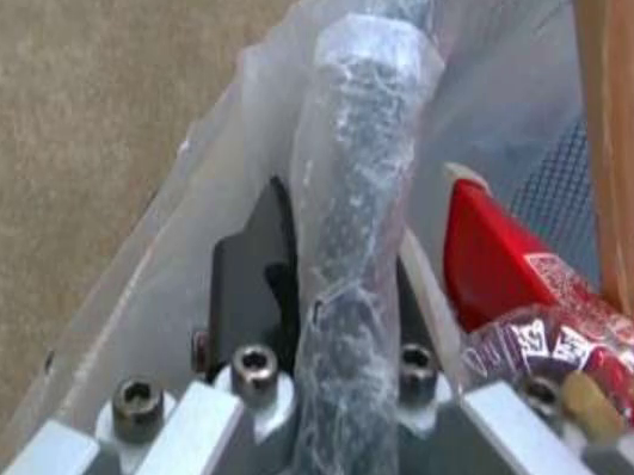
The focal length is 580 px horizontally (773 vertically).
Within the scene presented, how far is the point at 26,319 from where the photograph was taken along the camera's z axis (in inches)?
18.61

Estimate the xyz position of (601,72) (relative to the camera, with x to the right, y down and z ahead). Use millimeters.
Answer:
(52, -23, 114)

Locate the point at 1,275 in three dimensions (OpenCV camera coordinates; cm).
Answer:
(-27.6, 2.5, 48.5)

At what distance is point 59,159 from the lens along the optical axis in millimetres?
562

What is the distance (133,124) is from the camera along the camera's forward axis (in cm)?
60.8

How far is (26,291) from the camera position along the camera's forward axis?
484mm

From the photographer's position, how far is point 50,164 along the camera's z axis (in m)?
0.556

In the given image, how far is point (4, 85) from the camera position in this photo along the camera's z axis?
592 mm

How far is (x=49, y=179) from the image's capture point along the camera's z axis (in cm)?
54.7

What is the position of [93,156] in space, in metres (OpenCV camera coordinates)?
(-0.227, -0.062, 0.574)

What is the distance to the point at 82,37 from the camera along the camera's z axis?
65.6 cm

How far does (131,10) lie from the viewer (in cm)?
70.0
